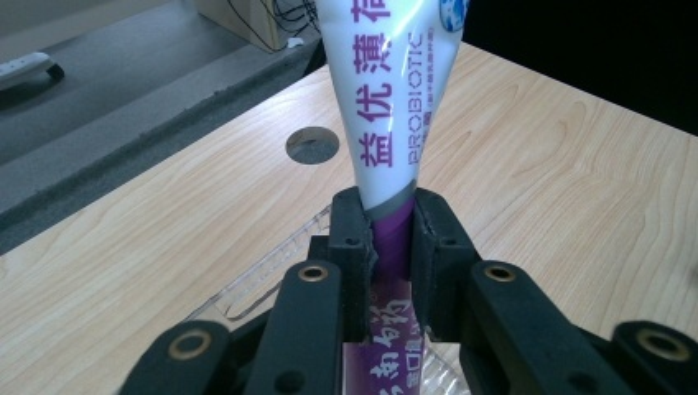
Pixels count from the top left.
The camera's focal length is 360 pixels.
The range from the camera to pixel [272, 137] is 34 cm.
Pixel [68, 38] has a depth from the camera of 99 cm.
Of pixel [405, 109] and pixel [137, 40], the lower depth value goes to pixel [405, 109].
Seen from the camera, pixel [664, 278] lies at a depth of 24 cm.
